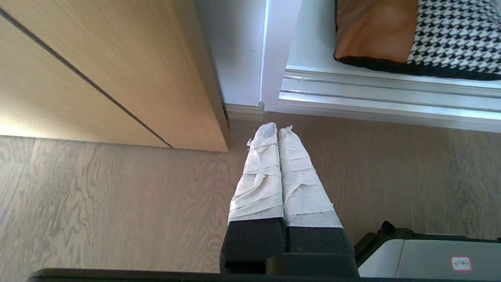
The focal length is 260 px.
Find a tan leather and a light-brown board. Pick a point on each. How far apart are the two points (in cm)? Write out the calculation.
Tan leather: pixel (376, 22), depth ≈ 60.5 cm
Light-brown board: pixel (122, 39), depth ≈ 25.3 cm
Gap across the image ≈ 46.6 cm
Depth gap = 60.5 - 25.3 = 35.2 cm
Distance = sqrt(gap across the image^2 + depth gap^2) = sqrt(46.6^2 + 35.2^2) = 58.4 cm
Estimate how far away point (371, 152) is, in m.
0.74
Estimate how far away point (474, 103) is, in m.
0.70
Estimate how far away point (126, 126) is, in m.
0.54
